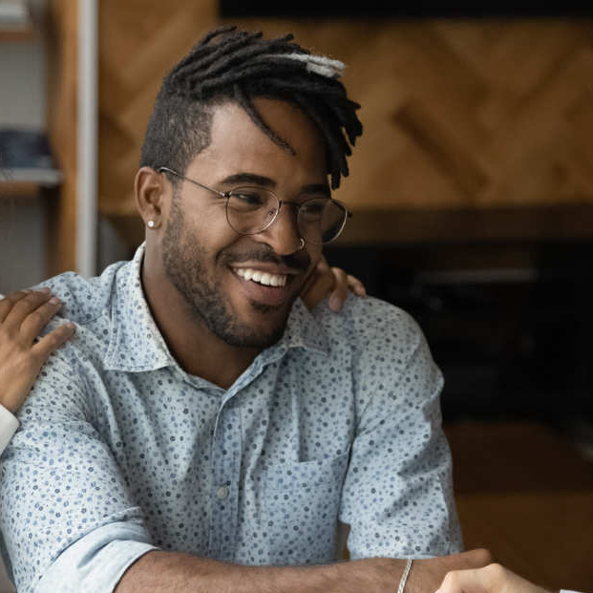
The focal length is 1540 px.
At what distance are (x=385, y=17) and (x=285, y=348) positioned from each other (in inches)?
112

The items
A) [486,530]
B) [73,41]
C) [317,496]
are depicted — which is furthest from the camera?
[73,41]

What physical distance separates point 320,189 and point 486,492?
151 cm

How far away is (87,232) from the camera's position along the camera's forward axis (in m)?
4.02

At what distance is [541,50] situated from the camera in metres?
4.51

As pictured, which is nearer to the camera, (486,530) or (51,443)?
(51,443)

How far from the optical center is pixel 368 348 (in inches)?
65.2

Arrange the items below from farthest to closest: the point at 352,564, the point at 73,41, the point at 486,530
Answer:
the point at 73,41, the point at 486,530, the point at 352,564

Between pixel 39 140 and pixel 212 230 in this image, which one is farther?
pixel 39 140

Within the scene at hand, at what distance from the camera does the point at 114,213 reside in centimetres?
433

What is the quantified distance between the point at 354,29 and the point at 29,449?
10.2 ft

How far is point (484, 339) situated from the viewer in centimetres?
423

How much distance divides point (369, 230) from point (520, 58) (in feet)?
2.56

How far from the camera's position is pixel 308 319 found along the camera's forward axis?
1.66 metres

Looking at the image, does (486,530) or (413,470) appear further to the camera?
(486,530)

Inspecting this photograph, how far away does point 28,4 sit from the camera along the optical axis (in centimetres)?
416

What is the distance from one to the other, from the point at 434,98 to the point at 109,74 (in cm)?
93

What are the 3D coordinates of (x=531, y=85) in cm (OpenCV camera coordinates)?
(69, -62, 452)

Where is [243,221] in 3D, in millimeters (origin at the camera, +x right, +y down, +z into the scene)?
(-54, -76, 1566)

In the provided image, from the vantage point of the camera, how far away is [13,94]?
169 inches

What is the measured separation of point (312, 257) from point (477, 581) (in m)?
0.40

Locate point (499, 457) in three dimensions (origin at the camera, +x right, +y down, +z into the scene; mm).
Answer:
(425, 337, 3200)

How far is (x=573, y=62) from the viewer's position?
4538 millimetres
